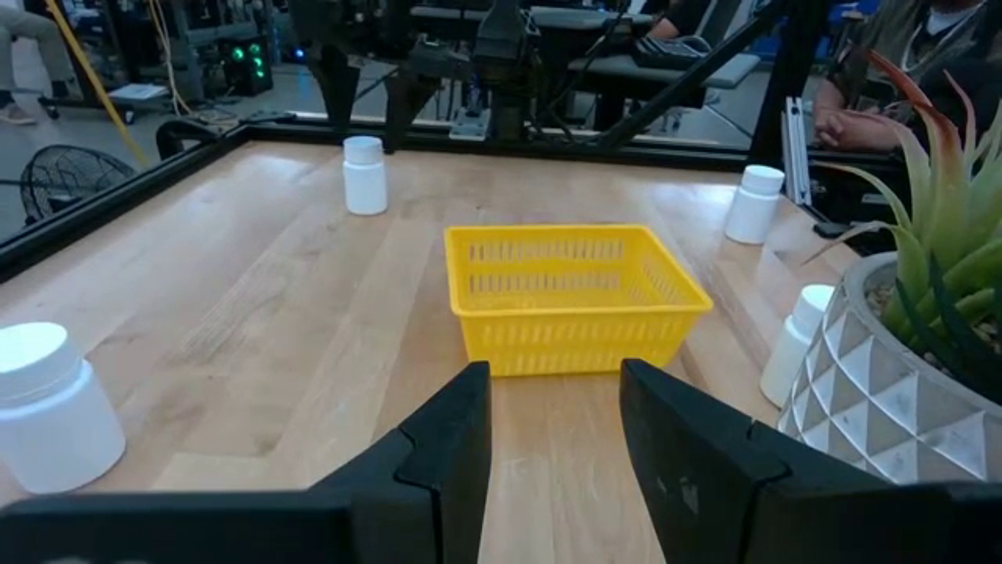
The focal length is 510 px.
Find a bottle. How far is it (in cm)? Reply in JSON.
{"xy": [802, 323], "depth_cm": 27.9}
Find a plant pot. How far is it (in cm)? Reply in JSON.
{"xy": [879, 409], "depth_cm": 15.5}
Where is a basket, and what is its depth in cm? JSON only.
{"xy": [548, 323], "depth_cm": 29.0}
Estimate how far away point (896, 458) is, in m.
0.151
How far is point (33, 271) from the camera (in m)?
0.387
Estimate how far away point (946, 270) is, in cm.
15.5
